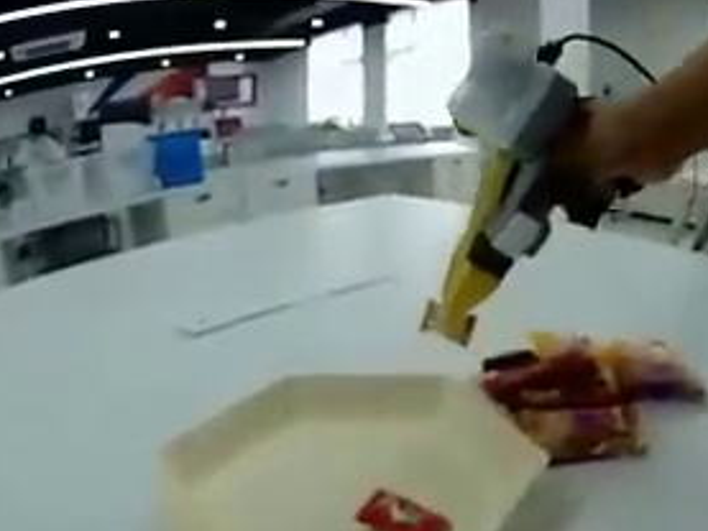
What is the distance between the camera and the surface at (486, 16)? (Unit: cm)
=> 455.8 centimeters
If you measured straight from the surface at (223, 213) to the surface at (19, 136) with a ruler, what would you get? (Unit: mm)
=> 4235 millimeters
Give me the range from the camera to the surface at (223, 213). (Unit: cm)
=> 255.2 centimeters
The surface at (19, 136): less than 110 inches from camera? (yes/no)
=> No
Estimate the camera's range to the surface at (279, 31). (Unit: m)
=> 6.282 meters
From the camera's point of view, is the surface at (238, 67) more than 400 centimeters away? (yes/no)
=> Yes
